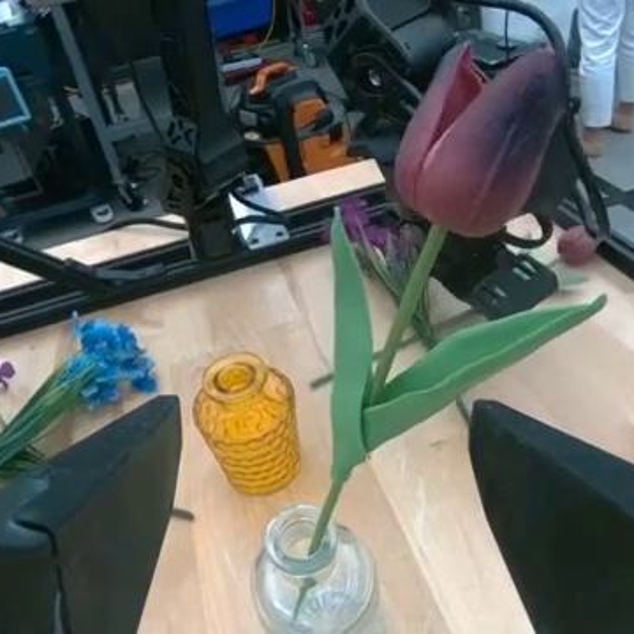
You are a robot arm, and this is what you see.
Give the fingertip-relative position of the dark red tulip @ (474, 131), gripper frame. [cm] right: 3 cm, then up: 5 cm, then forward: 4 cm
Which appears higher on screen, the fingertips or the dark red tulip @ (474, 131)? the dark red tulip @ (474, 131)
